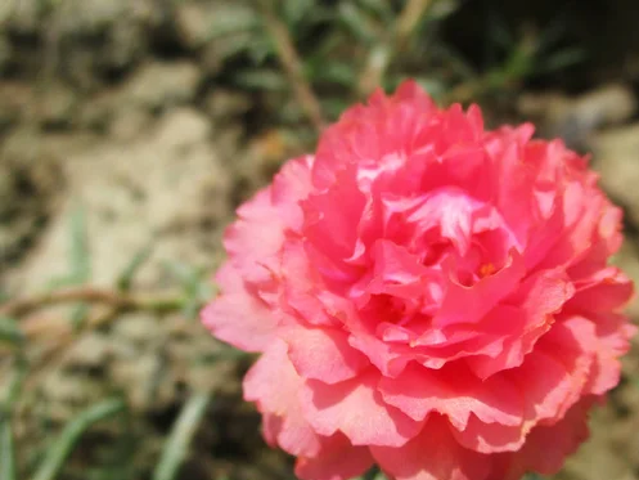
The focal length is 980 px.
| farther one between the ruffled petal at pixel (356, 412) and the green leaf at pixel (174, 453) | green leaf |
| distance from camera to the pink flower (cm) | 8.4 |
